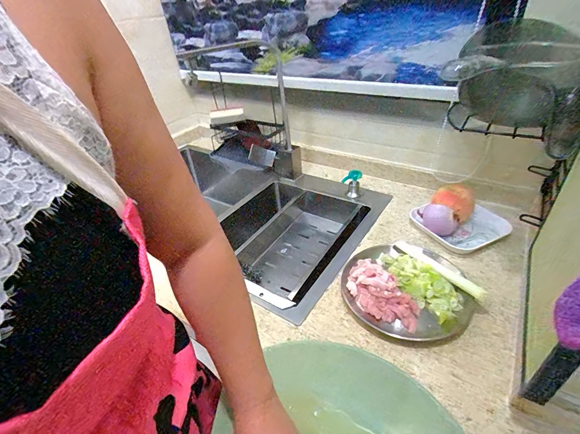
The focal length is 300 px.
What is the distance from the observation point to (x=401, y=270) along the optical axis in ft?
1.702

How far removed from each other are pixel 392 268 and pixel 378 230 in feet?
0.387

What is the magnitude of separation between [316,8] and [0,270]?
0.782 m

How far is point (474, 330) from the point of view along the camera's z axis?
1.442 feet

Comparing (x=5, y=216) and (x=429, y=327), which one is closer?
(x=5, y=216)

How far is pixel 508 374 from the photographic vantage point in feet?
1.264

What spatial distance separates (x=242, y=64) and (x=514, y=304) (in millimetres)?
866

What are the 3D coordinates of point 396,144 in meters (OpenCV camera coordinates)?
(0.265, -0.181, 0.754)

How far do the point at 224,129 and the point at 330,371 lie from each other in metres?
0.780

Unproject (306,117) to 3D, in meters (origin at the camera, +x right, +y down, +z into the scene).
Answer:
(0.049, -0.291, 0.887)

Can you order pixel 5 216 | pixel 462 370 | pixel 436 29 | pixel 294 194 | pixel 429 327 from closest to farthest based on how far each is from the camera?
pixel 5 216, pixel 462 370, pixel 429 327, pixel 436 29, pixel 294 194

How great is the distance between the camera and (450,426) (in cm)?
34.6

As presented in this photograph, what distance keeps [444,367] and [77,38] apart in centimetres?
50.1

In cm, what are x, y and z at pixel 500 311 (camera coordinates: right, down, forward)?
(31.6, 14.3, 45.7)

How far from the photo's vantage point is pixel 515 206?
2.088 feet

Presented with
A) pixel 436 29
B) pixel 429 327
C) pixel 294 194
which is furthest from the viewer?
pixel 294 194

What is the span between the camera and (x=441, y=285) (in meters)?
0.476

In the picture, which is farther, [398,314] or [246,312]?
[398,314]

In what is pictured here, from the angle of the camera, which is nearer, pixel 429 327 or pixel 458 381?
pixel 458 381

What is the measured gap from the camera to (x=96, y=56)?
19.7 centimetres

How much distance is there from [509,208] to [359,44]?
18.92 inches

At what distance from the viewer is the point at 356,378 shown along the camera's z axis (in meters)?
0.402

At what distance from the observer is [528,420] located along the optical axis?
1.100ft
